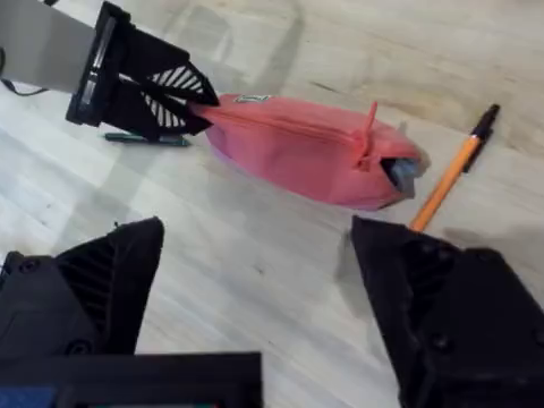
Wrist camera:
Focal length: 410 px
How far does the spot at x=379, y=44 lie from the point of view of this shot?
about 42.3 cm
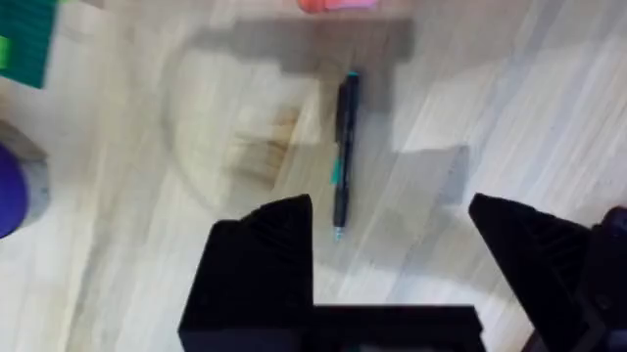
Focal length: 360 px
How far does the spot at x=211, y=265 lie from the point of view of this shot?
about 13.9 cm
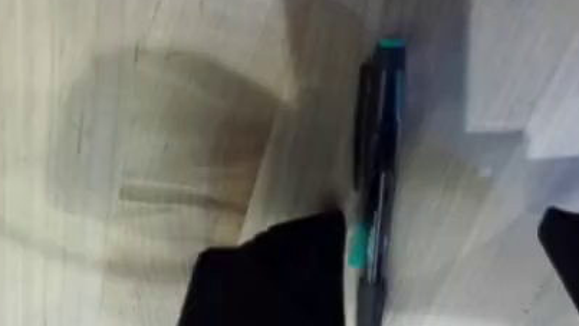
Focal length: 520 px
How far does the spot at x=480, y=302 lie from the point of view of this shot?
about 23.0 cm
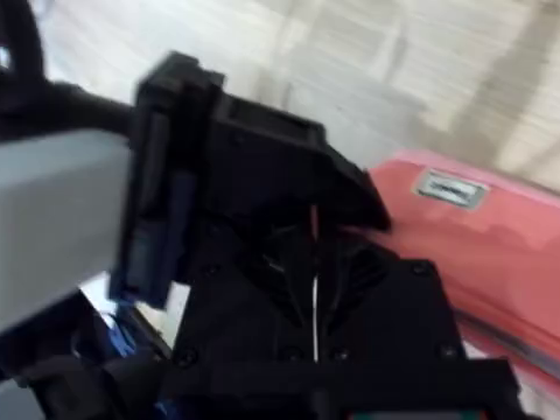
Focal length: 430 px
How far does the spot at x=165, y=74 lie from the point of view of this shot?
about 16.5 cm
